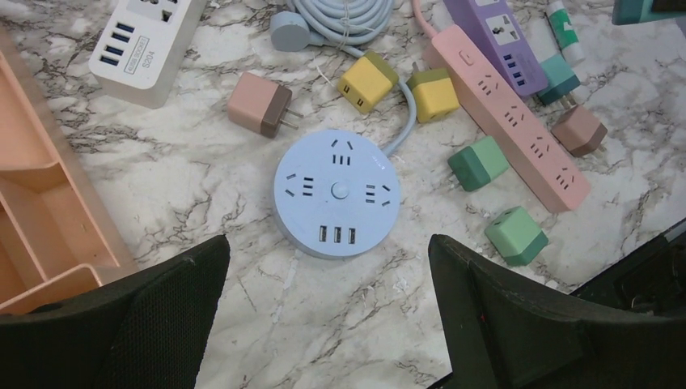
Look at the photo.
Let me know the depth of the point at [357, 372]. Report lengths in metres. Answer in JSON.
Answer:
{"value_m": 0.290}
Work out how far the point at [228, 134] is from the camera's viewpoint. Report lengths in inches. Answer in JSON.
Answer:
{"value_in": 12.0}
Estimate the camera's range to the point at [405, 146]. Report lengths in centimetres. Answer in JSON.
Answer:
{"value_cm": 35.0}
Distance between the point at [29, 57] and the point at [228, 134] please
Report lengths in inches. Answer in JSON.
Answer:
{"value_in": 6.4}
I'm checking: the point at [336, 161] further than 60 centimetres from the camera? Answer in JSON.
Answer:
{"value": false}
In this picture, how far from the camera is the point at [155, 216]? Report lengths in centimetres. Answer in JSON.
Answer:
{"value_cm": 27.5}
